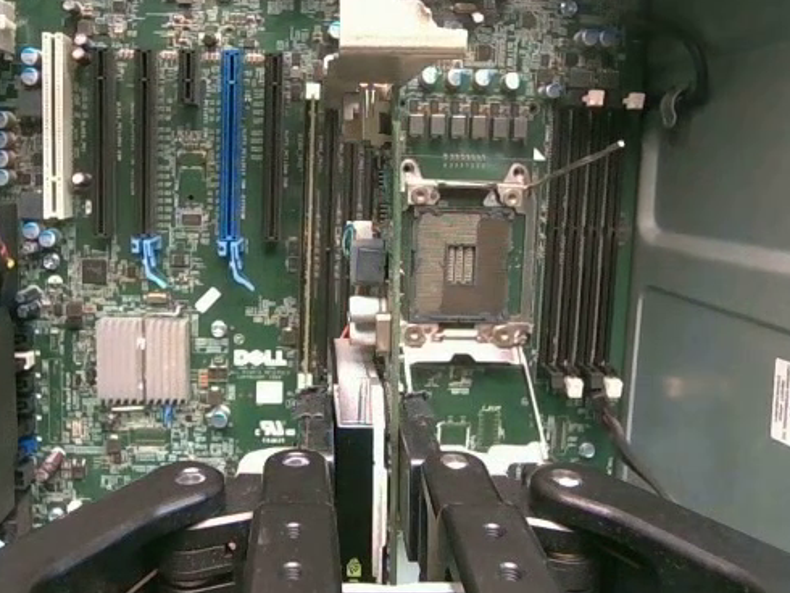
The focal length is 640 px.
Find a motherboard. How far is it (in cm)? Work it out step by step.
Location: (207, 208)
Opposite edges: (19, 241), (631, 206)
Apparent size = √((631 - 19)² + (241 - 206)²) = 613 px
Real size ≈ 30.7 cm
Depth = focal length × real size / apparent size = 640 × 30.7 / 613 = 32.1 cm
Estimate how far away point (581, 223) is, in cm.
32.4
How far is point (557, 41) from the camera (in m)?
0.317
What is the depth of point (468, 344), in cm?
31.8
